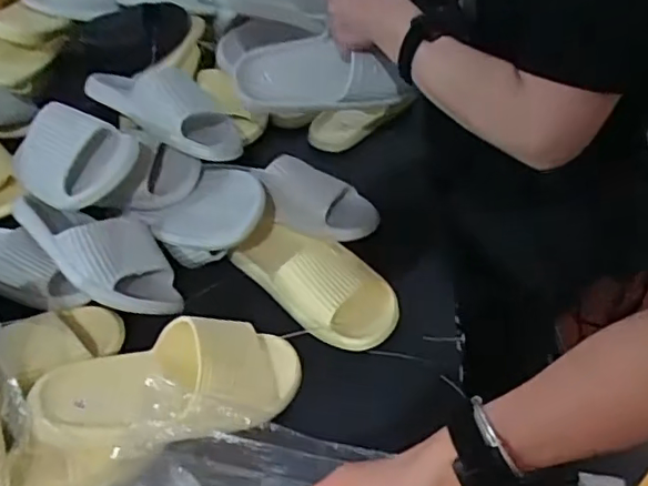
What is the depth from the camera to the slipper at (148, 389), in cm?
58.8
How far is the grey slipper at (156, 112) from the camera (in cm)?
84.2
